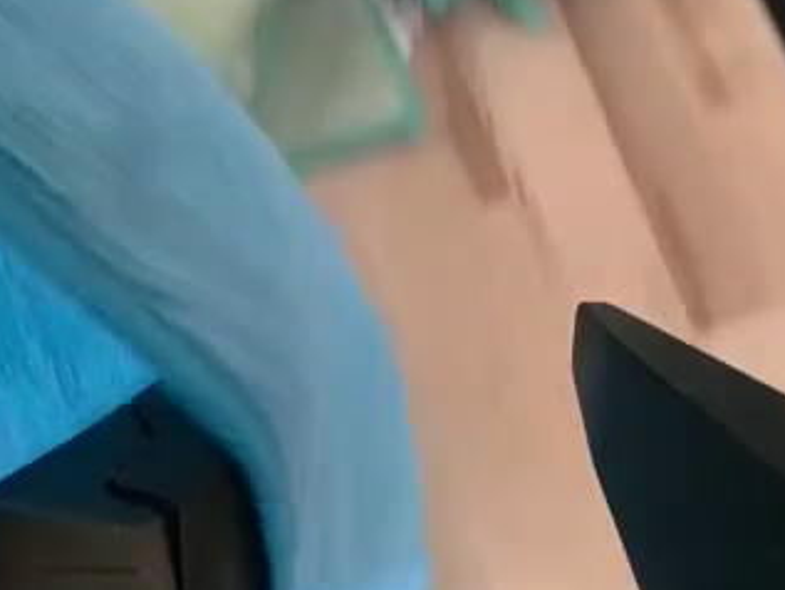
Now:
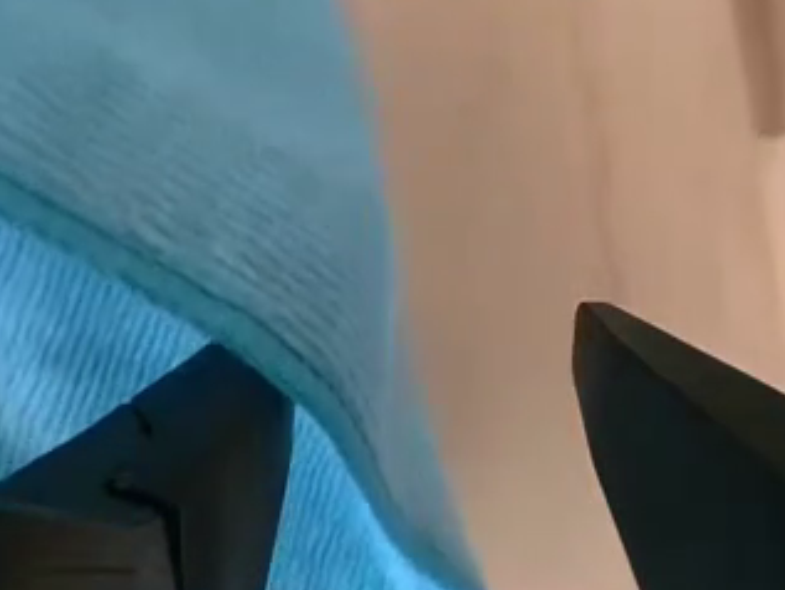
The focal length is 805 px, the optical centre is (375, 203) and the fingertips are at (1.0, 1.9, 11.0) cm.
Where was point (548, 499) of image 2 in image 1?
out of view
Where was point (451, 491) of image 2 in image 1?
out of view
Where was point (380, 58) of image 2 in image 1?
[410, 340]
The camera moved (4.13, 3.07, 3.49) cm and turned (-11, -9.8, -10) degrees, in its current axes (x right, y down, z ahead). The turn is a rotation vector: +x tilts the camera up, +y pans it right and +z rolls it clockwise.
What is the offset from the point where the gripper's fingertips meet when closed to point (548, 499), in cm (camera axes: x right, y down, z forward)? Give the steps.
In image 1: out of view, so can't triangulate
Depth by eye ≈ 17.5 cm
Right of the camera = (x - centre x) * depth / focal length = (548 - 375) * 17.5 / 805 = 3.8 cm
Down from the camera = (y - centre y) * depth / focal length = (499 - 203) * 17.5 / 805 = 6.4 cm
Offset = (right, down, depth) - fingertips = (3.8, 6.4, 17.5) - (1.0, 1.9, 11.0) = (2.8, 4.5, 6.5) cm
Between the fingers? no
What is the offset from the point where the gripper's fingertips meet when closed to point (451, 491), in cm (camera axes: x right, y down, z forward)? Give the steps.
In image 1: out of view, so can't triangulate
Depth by eye ≈ 17.0 cm
Right of the camera = (x - centre x) * depth / focal length = (451 - 375) * 17.0 / 805 = 1.6 cm
Down from the camera = (y - centre y) * depth / focal length = (491 - 203) * 17.0 / 805 = 6.1 cm
Offset = (right, down, depth) - fingertips = (1.6, 6.1, 17.0) - (1.0, 1.9, 11.0) = (0.6, 4.2, 6.0) cm
Between the fingers? no
